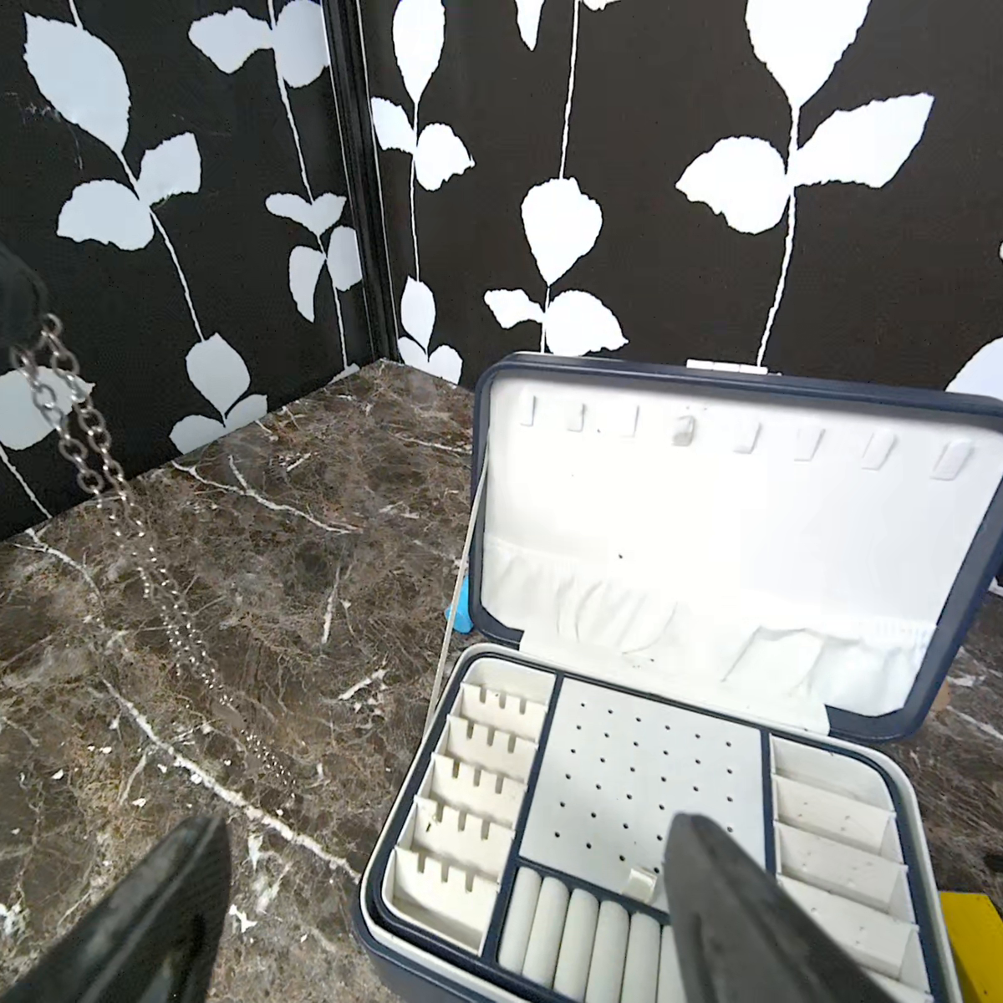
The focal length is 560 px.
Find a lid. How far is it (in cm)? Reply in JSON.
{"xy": [744, 541], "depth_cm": 27.5}
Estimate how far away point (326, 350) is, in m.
0.829
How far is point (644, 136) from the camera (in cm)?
49.1
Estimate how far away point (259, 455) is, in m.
0.677
